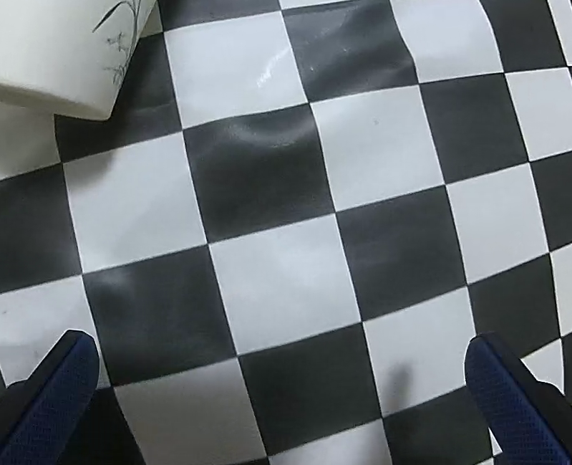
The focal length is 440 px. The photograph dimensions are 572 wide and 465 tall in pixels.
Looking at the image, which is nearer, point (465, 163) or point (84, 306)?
point (84, 306)

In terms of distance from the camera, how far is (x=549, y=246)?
164mm

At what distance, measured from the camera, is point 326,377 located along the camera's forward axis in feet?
0.489

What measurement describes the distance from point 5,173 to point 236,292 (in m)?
0.093

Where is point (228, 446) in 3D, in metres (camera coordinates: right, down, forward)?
(-0.020, 0.076, 0.143)

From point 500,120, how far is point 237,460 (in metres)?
0.165

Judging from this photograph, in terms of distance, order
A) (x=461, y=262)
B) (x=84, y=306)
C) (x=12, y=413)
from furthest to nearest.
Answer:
1. (x=461, y=262)
2. (x=84, y=306)
3. (x=12, y=413)

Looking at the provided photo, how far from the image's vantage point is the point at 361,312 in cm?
15.1

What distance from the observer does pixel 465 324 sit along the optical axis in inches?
6.19

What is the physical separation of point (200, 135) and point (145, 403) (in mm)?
94

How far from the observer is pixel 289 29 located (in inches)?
5.87

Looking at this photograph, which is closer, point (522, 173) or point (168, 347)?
point (168, 347)

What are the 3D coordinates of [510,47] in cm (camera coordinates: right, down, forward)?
(9.9, -8.0, 16.4)

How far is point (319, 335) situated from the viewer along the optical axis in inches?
5.86

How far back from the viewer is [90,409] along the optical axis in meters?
0.137

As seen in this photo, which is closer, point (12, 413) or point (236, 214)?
point (12, 413)

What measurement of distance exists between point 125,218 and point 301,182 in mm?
60

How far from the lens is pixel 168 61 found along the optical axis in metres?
0.143

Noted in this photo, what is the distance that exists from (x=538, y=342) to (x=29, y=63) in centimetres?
20.5

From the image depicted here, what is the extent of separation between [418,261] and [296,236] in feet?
0.150

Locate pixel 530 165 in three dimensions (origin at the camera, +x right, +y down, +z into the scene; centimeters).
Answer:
(10.2, -2.7, 16.3)

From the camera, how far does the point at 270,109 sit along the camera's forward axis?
0.484ft

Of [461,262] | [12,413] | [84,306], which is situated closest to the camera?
[12,413]
